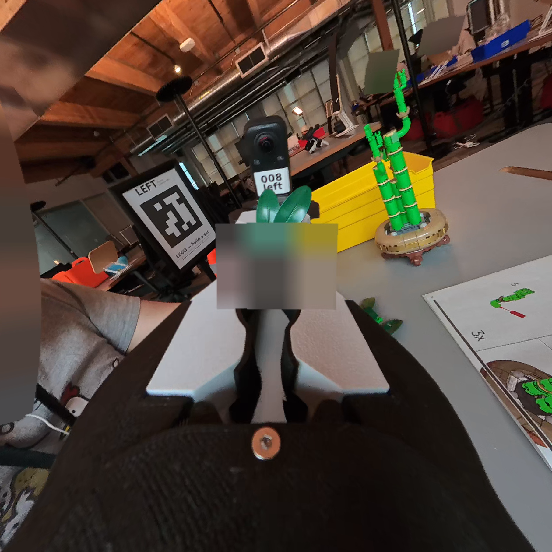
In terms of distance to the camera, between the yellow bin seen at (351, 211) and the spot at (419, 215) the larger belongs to the yellow bin seen at (351, 211).
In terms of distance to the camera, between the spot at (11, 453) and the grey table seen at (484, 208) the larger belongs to the grey table seen at (484, 208).
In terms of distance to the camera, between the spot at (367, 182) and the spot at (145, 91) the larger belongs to the spot at (145, 91).
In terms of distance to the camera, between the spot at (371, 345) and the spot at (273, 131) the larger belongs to the spot at (273, 131).
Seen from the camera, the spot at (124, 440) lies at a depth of 54 millimeters.
